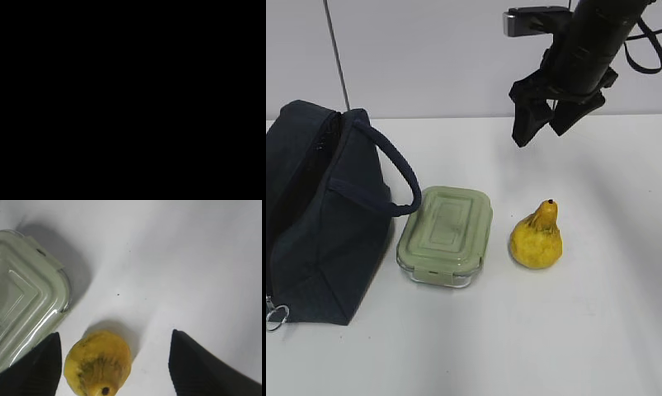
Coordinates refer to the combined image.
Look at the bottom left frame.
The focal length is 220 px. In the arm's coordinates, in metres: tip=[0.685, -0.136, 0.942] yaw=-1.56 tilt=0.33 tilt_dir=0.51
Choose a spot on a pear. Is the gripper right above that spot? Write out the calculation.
Pear: at (99, 366)
Where the gripper would land: (132, 306)
Offset right in the image ≈ -0.025 m
Offset up in the image ≈ -0.045 m
Image right, in the arm's axes = (cos(yaw), sin(yaw)) = (cos(-1.56), sin(-1.56)) = (0.011, -1.000)
Image up, in the arm's axes = (-sin(yaw), cos(yaw)) = (1.000, 0.011)
Move = offset right · image right + offset up · image up = -0.025 · (0.011, -1.000) + (-0.045) · (1.000, 0.011) = (-0.045, 0.025) m
Goal = tip + move = (0.685, -0.136) + (-0.045, 0.025) = (0.640, -0.111) m
Distance to move = √((-0.045)² + 0.025²) = 0.051 m
Lined up (within 0.02 m)? 0.051 ≥ 0.02, so no
